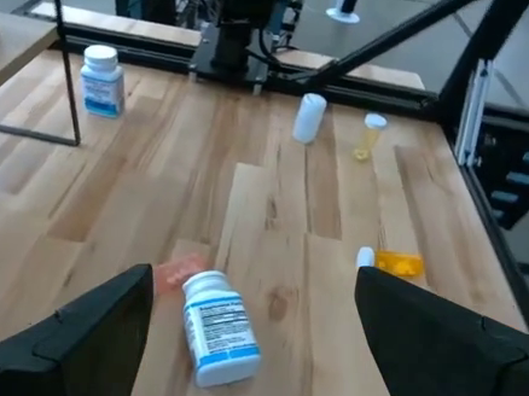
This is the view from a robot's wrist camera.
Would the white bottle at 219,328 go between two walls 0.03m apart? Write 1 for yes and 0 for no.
0

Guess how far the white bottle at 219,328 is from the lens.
Approx. 29.9cm

